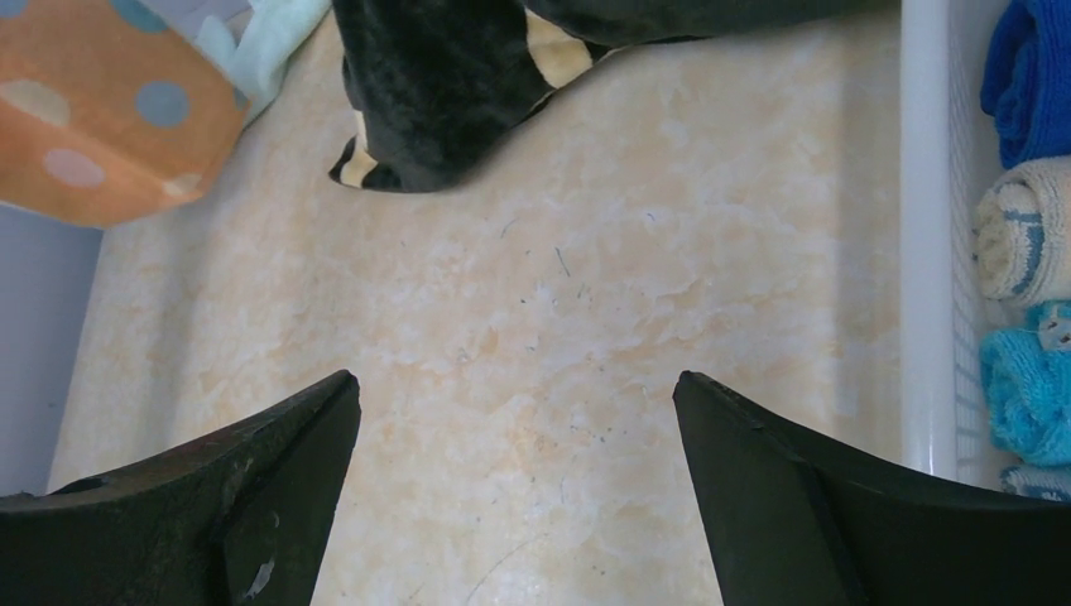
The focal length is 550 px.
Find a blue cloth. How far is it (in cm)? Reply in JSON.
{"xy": [1024, 354], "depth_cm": 19.1}
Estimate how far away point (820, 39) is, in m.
0.313
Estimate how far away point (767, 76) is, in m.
0.325
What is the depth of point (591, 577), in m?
0.319
